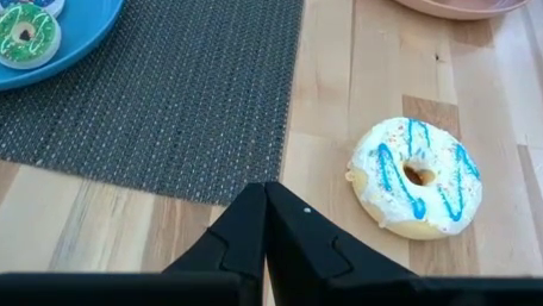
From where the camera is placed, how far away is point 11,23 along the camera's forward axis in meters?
0.251

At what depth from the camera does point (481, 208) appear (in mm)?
279

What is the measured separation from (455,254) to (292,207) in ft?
0.693

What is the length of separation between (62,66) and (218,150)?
11.9 cm

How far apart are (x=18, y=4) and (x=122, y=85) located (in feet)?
0.308

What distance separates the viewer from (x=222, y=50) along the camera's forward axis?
30.4 cm

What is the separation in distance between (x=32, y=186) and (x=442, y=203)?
251mm

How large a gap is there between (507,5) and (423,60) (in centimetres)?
10.1

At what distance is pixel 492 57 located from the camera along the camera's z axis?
352mm

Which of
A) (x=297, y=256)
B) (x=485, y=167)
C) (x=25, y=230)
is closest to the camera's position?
(x=297, y=256)

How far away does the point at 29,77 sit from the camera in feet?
0.760

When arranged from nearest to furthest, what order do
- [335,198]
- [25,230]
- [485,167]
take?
[25,230] → [335,198] → [485,167]

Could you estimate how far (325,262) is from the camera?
65 mm

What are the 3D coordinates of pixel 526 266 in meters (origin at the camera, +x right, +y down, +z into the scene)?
(0.162, 0.072, 0.266)

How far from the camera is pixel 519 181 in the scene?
29.5 centimetres

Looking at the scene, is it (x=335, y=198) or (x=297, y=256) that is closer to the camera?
(x=297, y=256)

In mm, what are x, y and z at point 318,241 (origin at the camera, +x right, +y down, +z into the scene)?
(8, 16, 73)

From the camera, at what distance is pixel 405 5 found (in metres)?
0.351

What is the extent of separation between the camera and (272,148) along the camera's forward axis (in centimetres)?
27.1

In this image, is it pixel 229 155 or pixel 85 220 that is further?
pixel 229 155

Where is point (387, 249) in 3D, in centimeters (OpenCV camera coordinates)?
(7.2, 6.0, 25.3)

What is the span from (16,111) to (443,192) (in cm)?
28.5
